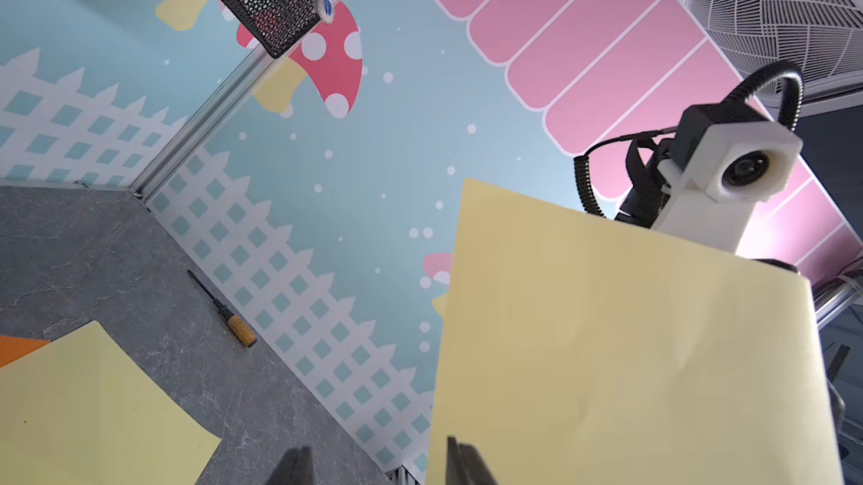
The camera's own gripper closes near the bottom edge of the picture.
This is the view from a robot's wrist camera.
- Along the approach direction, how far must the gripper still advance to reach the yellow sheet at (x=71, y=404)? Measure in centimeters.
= 19.7
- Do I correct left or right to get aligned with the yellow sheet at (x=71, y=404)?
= left
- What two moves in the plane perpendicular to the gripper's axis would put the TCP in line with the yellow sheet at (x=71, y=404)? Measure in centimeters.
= left 27.4; down 19.2
